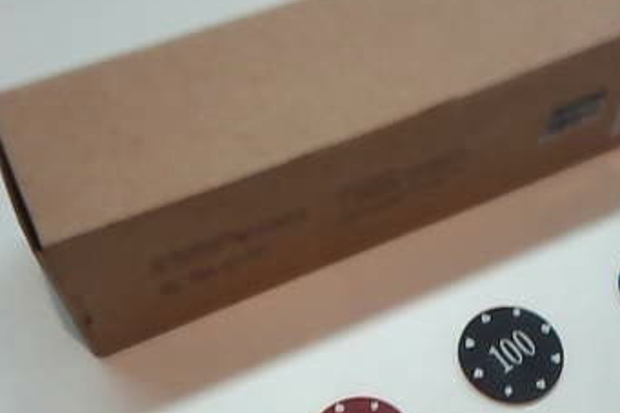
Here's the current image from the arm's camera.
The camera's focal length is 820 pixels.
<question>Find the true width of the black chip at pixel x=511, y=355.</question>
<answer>1.5 inches</answer>
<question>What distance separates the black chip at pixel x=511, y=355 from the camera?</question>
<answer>11.9 inches</answer>
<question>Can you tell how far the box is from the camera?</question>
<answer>9.9 inches</answer>
